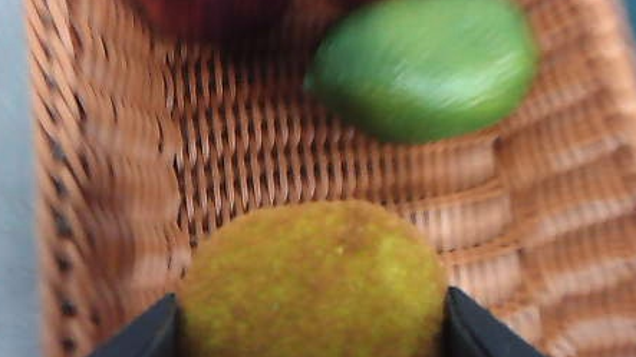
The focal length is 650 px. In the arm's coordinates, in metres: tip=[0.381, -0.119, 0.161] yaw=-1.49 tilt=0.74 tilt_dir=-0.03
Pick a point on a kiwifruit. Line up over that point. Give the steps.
Kiwifruit: pixel (310, 347)
Spot straight below the gripper: (318, 310)
Gap right in the picture ≈ -0.004 m
Gap up in the picture ≈ -0.009 m
Picture right, in the arm's axes = (cos(yaw), sin(yaw)) = (cos(-1.49), sin(-1.49)) = (0.081, -0.997)
Picture up, in the arm's axes = (-sin(yaw), cos(yaw)) = (0.997, 0.081)
Move = gap right × picture right + gap up × picture up = -0.004 × (0.081, -0.997) + (-0.009) × (0.997, 0.081) = (-0.009, 0.003) m
Goal = tip + move = (0.381, -0.119) + (-0.009, 0.003) = (0.372, -0.116) m
Length of the move = √((-0.009)² + 0.003²) = 0.009 m
Lined up before the move (within 0.02 m)? 0.009 < 0.02, so yes
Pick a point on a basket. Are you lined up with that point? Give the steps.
Basket: pixel (562, 225)
Spot straight below the gripper: (318, 310)
Gap right in the picture ≈ 0.097 m
Gap up in the picture ≈ 0.043 m
Picture right, in the arm's axes = (cos(yaw), sin(yaw)) = (cos(-1.49), sin(-1.49)) = (0.081, -0.997)
Picture up, in the arm's axes = (-sin(yaw), cos(yaw)) = (0.997, 0.081)
Move = gap right × picture right + gap up × picture up = 0.097 × (0.081, -0.997) + 0.043 × (0.997, 0.081) = (0.051, -0.093) m
Goal = tip + move = (0.381, -0.119) + (0.051, -0.093) = (0.432, -0.212) m
Length of the move = √(0.051² + (-0.093)²) = 0.106 m
Lined up (within 0.02 m)? 0.106 ≥ 0.02, so no
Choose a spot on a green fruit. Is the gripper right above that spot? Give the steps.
Green fruit: pixel (425, 63)
Spot straight below the gripper: (318, 310)
Gap right in the picture ≈ 0.042 m
Gap up in the picture ≈ 0.089 m
Picture right, in the arm's axes = (cos(yaw), sin(yaw)) = (cos(-1.49), sin(-1.49)) = (0.081, -0.997)
Picture up, in the arm's axes = (-sin(yaw), cos(yaw)) = (0.997, 0.081)
Move = gap right × picture right + gap up × picture up = 0.042 × (0.081, -0.997) + 0.089 × (0.997, 0.081) = (0.092, -0.035) m
Goal = tip + move = (0.381, -0.119) + (0.092, -0.035) = (0.473, -0.154) m
Length of the move = √(0.092² + (-0.035)²) = 0.098 m
Lined up (within 0.02 m)? 0.098 ≥ 0.02, so no
